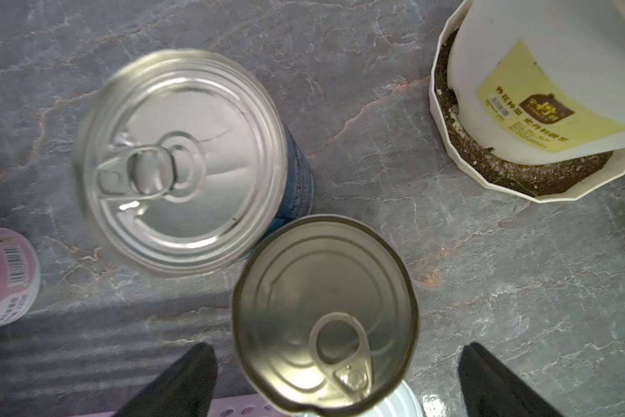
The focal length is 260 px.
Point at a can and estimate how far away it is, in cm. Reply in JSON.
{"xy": [190, 164], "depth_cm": 10.5}
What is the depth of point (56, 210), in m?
0.21
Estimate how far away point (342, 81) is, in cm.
21.5
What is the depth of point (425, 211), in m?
0.21
